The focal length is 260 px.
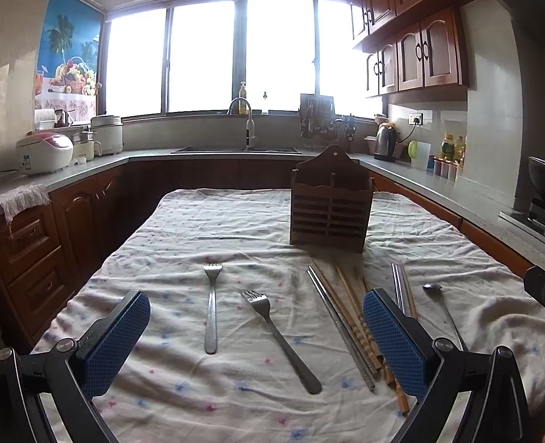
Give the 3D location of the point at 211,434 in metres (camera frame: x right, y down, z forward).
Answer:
(-0.044, 0.168, 0.146)

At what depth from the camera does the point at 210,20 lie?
68.74 inches

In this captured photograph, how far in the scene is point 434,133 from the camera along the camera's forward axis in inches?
55.51

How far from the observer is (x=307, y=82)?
198.6cm

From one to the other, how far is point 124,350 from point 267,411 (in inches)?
6.23

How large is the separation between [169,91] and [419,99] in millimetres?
2035

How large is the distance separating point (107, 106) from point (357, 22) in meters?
2.36

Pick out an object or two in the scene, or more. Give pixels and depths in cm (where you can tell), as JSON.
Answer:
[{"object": "chopsticks", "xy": [345, 319], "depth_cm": 29.2}, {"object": "white floral cloth", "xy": [226, 411], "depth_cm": 17.1}, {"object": "sink", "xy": [238, 149]}, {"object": "wooden utensil holder", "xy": [330, 210], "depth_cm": 45.0}, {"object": "rice cooker", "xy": [44, 154], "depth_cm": 87.5}]

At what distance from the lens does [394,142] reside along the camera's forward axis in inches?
56.37

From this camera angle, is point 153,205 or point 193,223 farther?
point 153,205

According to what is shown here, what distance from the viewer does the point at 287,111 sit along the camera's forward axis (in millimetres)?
1985

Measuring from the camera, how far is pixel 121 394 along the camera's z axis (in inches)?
6.43

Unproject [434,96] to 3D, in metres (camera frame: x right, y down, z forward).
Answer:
(0.998, -0.743, 1.201)

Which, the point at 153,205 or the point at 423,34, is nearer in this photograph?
the point at 423,34

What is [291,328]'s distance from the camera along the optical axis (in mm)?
279

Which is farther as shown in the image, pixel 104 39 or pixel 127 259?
pixel 104 39

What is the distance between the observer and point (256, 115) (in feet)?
6.19

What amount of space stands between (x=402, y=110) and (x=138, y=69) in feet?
7.72
